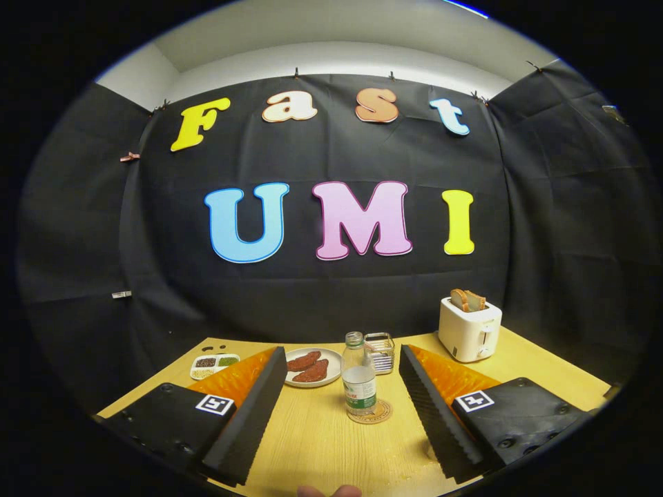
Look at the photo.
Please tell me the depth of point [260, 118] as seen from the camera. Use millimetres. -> 761 mm
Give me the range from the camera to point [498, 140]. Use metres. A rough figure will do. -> 0.85 m
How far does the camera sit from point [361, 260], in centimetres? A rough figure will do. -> 77 cm
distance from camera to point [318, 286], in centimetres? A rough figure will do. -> 76 cm
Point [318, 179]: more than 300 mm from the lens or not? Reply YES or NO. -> YES
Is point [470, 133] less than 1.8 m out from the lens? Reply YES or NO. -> YES
